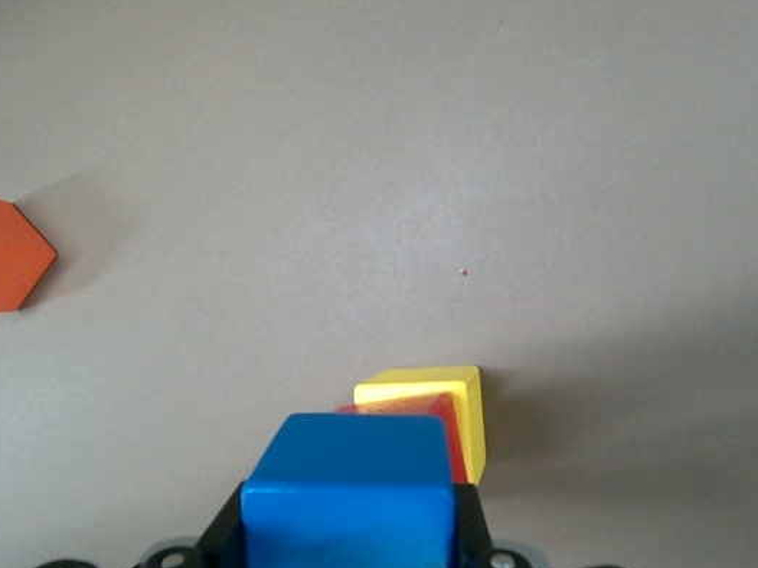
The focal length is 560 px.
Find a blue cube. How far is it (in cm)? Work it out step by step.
Location: (346, 502)
Opposite edges: (247, 534), (453, 534)
Apparent span = 453 - 247 = 206 px
Actual span ≈ 4.9 cm
Depth = focal length · actual span / apparent span = 560 · 4.9 / 206 = 13.3 cm
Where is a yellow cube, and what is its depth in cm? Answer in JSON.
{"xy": [395, 384], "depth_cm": 23.6}
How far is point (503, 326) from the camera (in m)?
0.27
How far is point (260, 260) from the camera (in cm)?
30.3
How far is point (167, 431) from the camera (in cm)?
32.3
